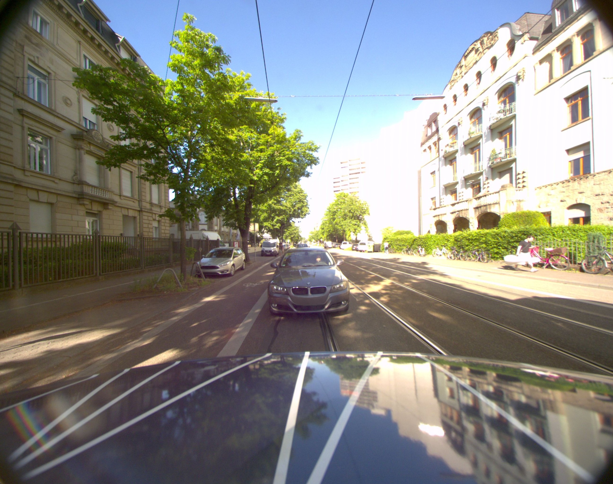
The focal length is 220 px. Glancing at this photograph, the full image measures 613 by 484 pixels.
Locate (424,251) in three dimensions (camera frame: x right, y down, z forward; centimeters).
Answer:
(1096, 65, 2015)

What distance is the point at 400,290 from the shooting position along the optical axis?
7.32 metres

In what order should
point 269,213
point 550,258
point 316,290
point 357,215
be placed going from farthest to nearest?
point 357,215
point 269,213
point 550,258
point 316,290

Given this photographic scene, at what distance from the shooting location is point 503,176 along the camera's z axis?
60.3ft

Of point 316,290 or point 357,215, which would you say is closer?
point 316,290

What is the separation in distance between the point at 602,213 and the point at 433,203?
16.9 metres

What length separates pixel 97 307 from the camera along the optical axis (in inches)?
234

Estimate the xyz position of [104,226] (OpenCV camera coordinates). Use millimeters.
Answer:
(-14933, -1341, 15841)

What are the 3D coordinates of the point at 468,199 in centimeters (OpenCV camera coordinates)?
(1523, -426, 2033)

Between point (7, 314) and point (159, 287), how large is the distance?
3158mm

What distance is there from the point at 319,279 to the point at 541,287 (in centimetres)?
839

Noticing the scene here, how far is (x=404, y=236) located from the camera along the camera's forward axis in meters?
24.7

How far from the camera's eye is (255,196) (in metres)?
15.7

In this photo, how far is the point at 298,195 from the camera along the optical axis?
41252 millimetres

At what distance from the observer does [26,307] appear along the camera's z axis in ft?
19.2

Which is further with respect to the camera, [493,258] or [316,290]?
[493,258]

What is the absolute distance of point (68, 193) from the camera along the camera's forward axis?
44.0 ft

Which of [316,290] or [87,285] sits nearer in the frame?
[316,290]

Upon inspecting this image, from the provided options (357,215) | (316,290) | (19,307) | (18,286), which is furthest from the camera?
(357,215)

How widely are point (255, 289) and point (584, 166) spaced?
75.9ft

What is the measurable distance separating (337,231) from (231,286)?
6631cm

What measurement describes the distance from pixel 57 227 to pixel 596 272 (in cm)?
2655

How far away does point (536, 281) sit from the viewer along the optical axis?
27.1 feet
